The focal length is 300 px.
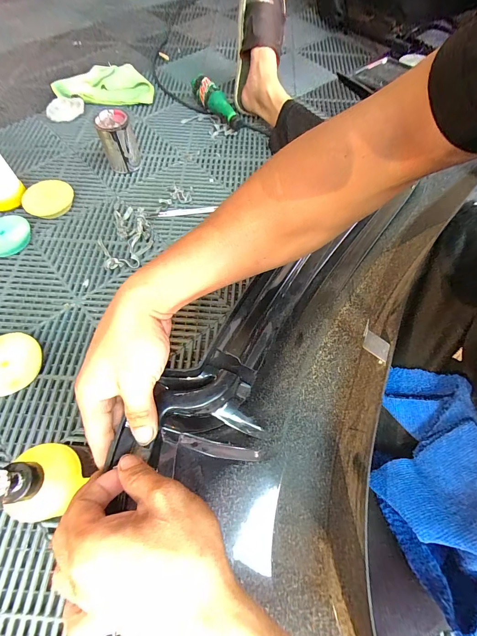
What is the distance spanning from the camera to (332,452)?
311 millimetres

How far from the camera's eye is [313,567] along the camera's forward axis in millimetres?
267

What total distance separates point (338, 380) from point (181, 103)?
845mm

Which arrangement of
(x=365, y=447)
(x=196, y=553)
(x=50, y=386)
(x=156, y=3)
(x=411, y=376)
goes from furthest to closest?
(x=156, y=3) → (x=50, y=386) → (x=411, y=376) → (x=365, y=447) → (x=196, y=553)

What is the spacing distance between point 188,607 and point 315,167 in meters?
0.284

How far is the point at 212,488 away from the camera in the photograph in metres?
0.285

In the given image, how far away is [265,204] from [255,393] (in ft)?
0.634

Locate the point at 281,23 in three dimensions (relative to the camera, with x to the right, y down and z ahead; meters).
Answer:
(0.100, -0.683, 0.694)

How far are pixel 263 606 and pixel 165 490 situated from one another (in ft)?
0.530

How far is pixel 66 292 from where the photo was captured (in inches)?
21.73

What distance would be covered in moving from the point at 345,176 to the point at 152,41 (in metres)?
1.124

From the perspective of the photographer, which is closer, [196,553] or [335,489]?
[196,553]

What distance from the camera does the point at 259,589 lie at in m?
0.260

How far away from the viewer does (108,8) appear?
3.307ft

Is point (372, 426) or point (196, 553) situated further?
point (372, 426)

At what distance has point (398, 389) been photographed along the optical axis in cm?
33.1

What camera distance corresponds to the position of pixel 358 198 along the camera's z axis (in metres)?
0.236

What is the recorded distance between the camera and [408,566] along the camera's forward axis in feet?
0.857

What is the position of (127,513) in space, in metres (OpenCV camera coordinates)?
(-0.072, 0.126, 0.193)

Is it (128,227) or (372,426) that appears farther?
(128,227)

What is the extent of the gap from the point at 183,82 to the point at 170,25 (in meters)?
0.379

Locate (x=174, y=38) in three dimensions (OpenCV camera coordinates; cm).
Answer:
(-20.7, -91.0, 97.3)

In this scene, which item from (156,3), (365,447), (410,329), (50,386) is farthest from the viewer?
(156,3)
